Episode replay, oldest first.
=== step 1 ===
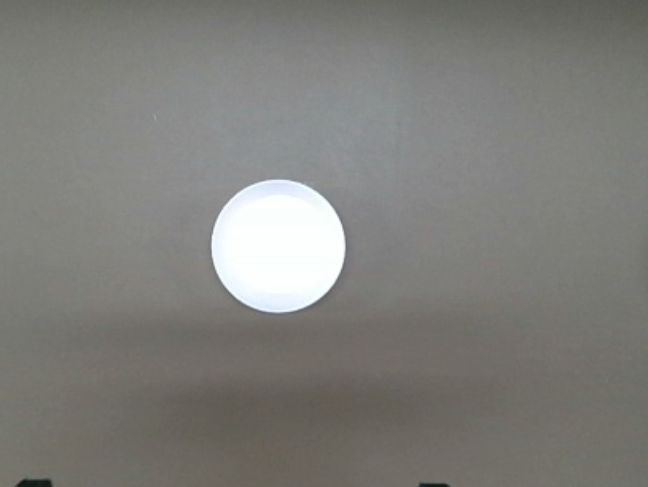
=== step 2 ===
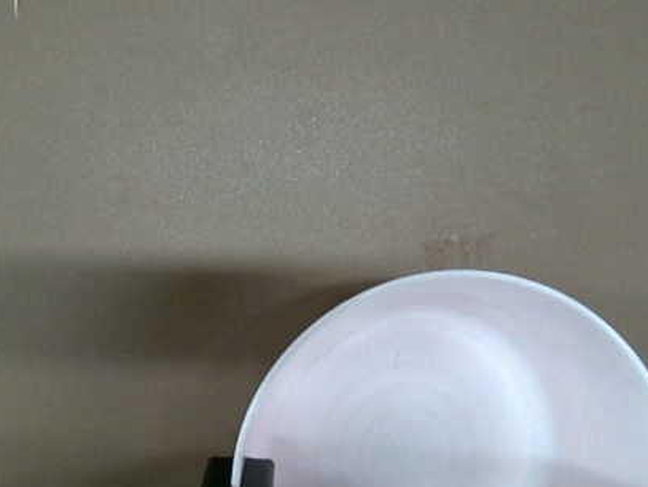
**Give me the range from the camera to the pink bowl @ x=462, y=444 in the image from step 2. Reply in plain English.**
Roughly 0.199 meters.

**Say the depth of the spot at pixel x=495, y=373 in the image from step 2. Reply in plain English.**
About 0.197 meters.

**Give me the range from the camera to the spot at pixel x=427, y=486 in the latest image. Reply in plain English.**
It's about 0.198 meters away.

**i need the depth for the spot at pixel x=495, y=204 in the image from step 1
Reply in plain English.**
Looks like 0.598 meters.

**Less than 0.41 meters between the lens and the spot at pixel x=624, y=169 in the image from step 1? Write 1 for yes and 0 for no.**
0

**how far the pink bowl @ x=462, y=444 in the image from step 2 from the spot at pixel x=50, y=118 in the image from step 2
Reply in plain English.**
Roughly 0.163 meters in a straight line.

